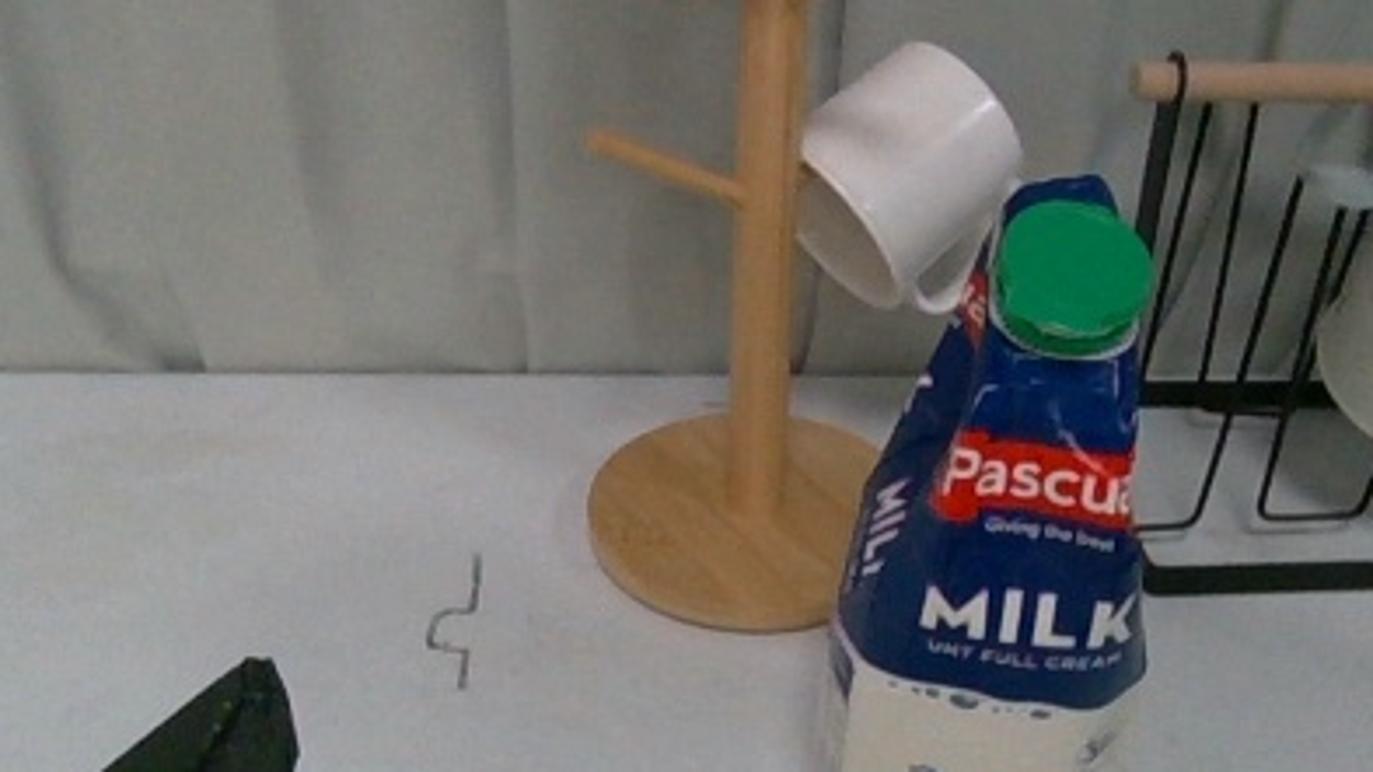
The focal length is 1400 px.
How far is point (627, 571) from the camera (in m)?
0.496
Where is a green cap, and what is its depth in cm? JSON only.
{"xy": [1070, 260], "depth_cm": 27.5}
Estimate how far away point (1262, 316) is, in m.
0.579
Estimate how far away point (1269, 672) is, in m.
0.475
